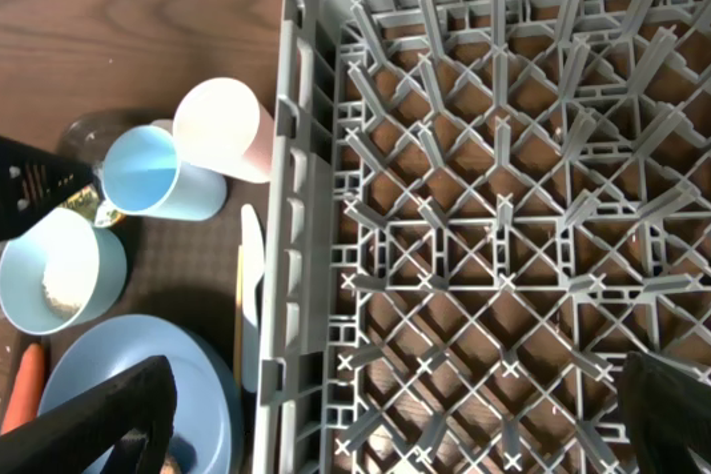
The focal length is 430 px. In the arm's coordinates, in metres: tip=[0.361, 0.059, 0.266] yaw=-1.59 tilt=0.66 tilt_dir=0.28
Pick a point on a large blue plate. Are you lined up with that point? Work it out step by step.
Large blue plate: at (135, 336)
Going straight down, the gripper lands at: (473, 338)
Offset right in the image: about -0.304 m
Offset up in the image: about -0.004 m
Image right, in the arm's axes = (cos(yaw), sin(yaw)) = (cos(-1.59), sin(-1.59)) = (-0.019, -1.000)
Image up, in the arm's axes = (-sin(yaw), cos(yaw)) = (1.000, -0.019)
Move = offset right * image right + offset up * image up = -0.304 * (-0.019, -1.000) + (-0.004) * (1.000, -0.019) = (0.002, 0.304) m
Target = tip + move = (0.361, 0.059) + (0.002, 0.304) = (0.363, 0.363) m
Length of the move = sqrt(0.002^2 + 0.304^2) = 0.304 m
Lined up (within 0.02 m)? 0.304 >= 0.02, so no
